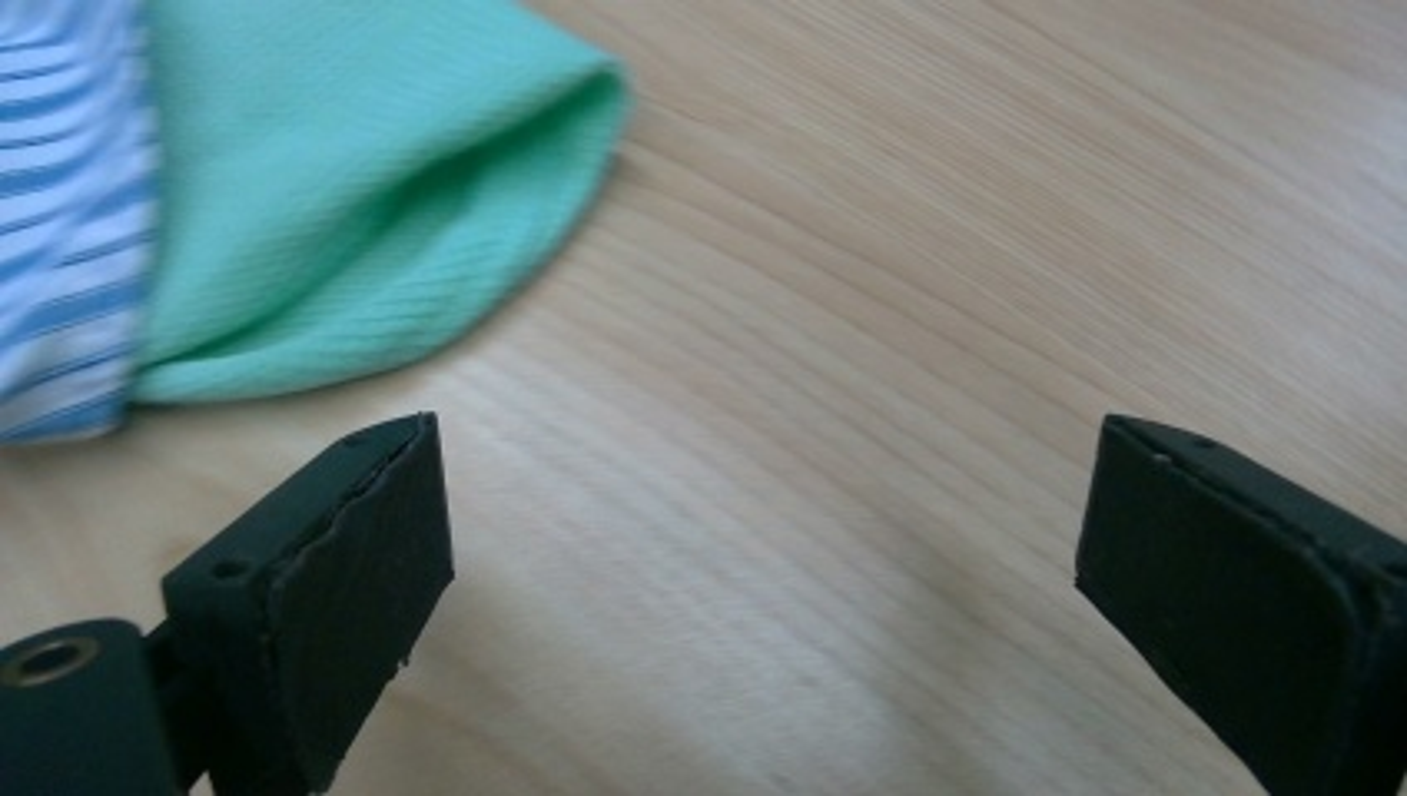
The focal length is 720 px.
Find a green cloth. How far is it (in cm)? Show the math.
Location: (393, 131)
Endpoints: (164, 200), (589, 200)
Apparent size = 589 - 164 = 425 px
Physical size ≈ 7.5 cm
Distance = focal length × physical size / apparent size = 720 × 7.5 / 425 = 12.7 cm
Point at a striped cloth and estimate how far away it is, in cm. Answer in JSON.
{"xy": [74, 107], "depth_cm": 12.9}
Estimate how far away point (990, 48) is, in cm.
18.3
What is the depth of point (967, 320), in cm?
14.4
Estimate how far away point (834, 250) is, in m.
0.150
